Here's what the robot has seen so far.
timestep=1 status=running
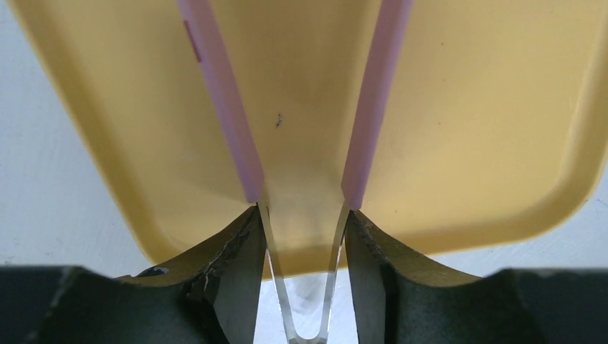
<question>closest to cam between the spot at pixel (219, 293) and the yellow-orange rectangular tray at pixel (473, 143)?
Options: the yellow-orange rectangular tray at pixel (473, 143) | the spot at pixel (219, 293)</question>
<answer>the spot at pixel (219, 293)</answer>
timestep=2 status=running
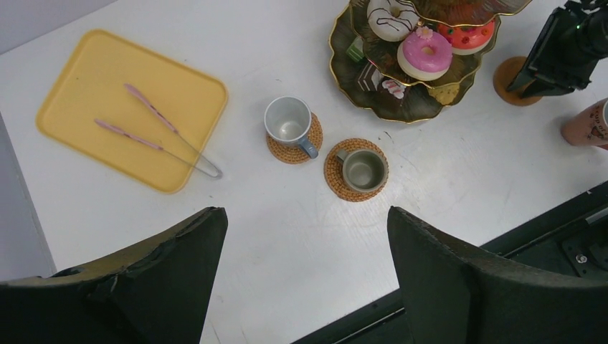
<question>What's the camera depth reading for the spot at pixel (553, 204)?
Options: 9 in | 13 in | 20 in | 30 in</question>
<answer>20 in</answer>
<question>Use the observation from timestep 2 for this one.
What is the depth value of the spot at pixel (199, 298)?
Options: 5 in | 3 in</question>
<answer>5 in</answer>
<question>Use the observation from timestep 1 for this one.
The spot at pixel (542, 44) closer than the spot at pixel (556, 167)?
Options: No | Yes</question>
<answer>Yes</answer>
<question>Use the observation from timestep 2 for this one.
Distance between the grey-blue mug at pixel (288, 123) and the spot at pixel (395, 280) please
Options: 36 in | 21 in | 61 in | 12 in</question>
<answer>12 in</answer>
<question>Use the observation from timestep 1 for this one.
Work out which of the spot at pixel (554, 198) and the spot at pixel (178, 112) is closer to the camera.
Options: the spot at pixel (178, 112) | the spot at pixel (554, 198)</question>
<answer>the spot at pixel (178, 112)</answer>
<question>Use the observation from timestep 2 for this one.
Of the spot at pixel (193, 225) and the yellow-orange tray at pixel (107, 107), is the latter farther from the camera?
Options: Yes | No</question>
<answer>Yes</answer>
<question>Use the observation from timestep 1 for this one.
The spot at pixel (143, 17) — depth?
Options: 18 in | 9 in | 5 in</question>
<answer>5 in</answer>
